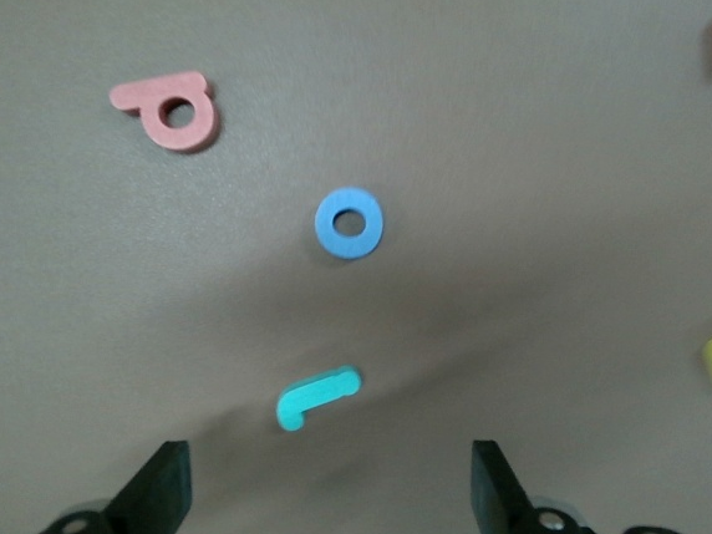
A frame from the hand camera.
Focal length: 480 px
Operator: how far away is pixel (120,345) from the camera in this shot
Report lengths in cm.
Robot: About 17.6 centimeters from the camera.
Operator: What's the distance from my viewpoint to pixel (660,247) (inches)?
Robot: That's 7.5 inches.
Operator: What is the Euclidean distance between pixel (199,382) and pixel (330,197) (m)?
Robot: Roughly 0.084 meters.
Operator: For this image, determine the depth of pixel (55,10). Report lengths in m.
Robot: It's roughly 0.165 meters from the lens.
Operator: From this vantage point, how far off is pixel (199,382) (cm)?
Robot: Estimated at 17.9 centimeters.
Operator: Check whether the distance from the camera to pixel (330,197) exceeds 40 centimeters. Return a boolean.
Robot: false
